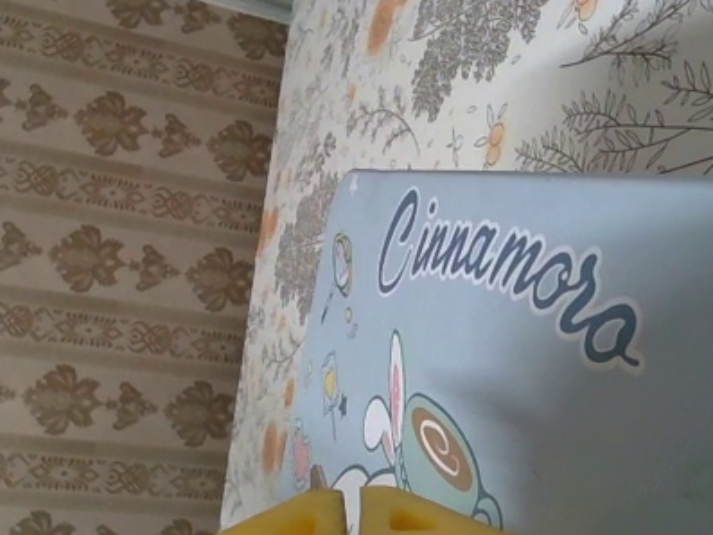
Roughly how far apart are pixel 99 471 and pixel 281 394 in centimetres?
29.3

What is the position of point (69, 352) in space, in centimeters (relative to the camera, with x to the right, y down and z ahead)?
(-28.5, 8.4, 68.8)

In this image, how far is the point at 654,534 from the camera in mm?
81

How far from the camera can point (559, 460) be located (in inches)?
3.81

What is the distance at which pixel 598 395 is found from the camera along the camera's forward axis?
9.1cm

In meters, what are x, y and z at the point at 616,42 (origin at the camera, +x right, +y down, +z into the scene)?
(0.078, -0.068, 0.210)

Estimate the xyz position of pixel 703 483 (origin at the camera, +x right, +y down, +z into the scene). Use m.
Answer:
(0.037, 0.023, 0.076)

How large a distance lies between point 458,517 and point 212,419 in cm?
68.2

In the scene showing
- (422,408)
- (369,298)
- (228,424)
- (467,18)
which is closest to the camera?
(422,408)

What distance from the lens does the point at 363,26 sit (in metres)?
0.460

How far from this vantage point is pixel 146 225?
722mm

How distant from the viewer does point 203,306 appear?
0.736 m

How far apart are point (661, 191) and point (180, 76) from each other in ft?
2.362

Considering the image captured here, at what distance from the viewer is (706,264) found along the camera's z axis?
0.080 metres

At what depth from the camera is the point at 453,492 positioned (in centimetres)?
11.9

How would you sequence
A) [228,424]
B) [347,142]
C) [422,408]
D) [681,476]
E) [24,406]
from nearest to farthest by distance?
[681,476], [422,408], [347,142], [24,406], [228,424]

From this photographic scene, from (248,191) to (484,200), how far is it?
2.159 feet

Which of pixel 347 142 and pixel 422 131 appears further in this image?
pixel 347 142

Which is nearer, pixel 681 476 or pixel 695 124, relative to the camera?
pixel 681 476

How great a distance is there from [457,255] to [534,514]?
4.6 centimetres

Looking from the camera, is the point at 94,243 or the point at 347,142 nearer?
the point at 347,142

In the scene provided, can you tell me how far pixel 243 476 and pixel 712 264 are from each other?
0.542m

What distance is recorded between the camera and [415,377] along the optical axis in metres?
0.135
